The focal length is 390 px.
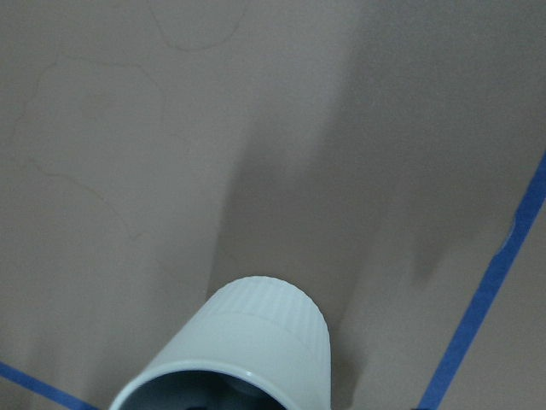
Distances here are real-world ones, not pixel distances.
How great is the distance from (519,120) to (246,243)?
15.1 centimetres

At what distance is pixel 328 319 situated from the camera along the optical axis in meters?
0.22

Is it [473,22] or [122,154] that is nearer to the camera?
[473,22]

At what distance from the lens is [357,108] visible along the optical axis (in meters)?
0.20

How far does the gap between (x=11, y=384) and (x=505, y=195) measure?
1.073 feet

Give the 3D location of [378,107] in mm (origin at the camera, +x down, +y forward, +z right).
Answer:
(-49, 200, 53)

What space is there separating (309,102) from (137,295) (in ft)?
0.49

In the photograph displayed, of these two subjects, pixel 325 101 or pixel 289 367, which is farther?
pixel 325 101

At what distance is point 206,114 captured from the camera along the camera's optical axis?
21.4cm

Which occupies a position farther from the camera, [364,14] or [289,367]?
[364,14]

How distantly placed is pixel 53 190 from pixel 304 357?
0.580 ft

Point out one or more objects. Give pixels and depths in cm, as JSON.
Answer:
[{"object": "cup", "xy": [264, 341], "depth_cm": 15.6}]

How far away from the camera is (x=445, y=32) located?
0.19 meters

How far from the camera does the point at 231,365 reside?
0.14 metres

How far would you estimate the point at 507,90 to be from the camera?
18.9 cm

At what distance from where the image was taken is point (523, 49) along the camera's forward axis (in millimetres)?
185

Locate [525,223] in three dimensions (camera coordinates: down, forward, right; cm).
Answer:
(1.0, 19.7, 12.5)

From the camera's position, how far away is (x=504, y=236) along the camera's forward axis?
0.654 ft
